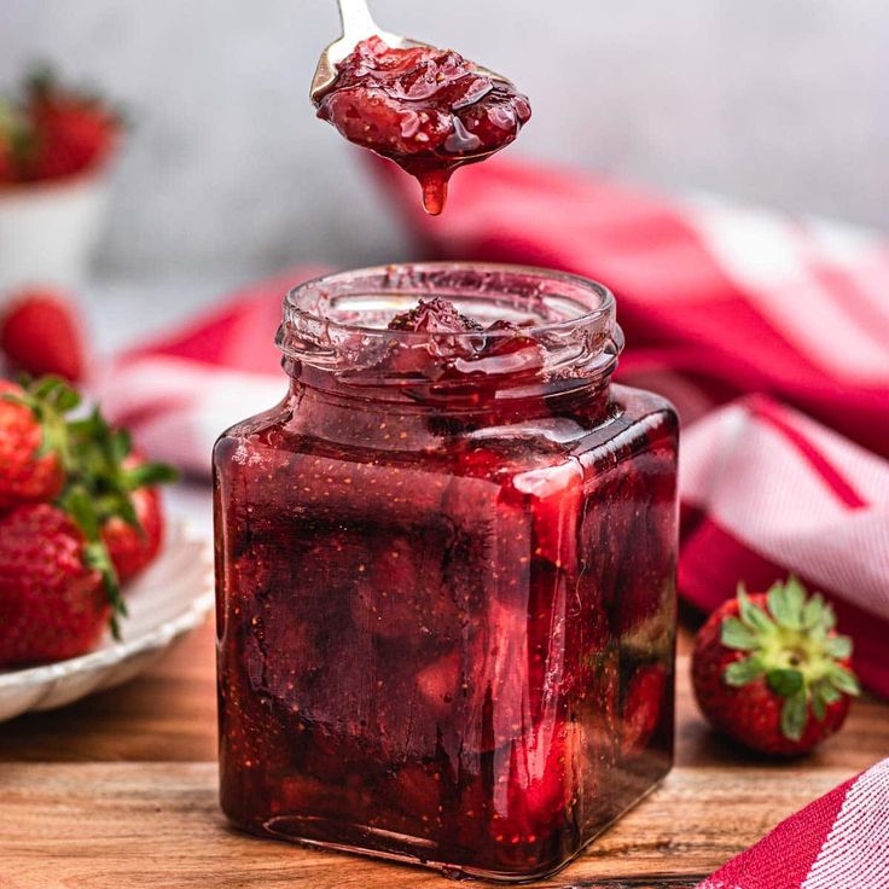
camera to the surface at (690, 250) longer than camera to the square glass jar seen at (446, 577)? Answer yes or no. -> yes
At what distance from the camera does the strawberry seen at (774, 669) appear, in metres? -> Around 0.440 metres.
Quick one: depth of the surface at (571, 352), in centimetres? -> That's 39.9 centimetres.
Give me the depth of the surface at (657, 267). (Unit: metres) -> Close to 0.640 metres.
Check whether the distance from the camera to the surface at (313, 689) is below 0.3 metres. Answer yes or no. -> no
